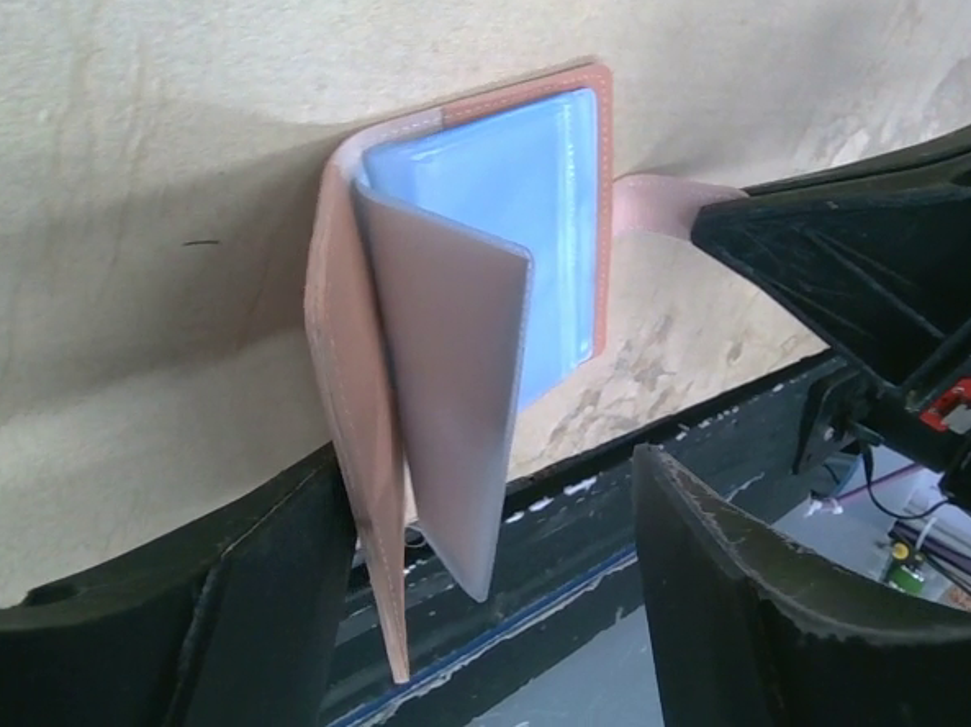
The card holder seen at 398,292 lies roughly 1.6 inches from the fingertips.
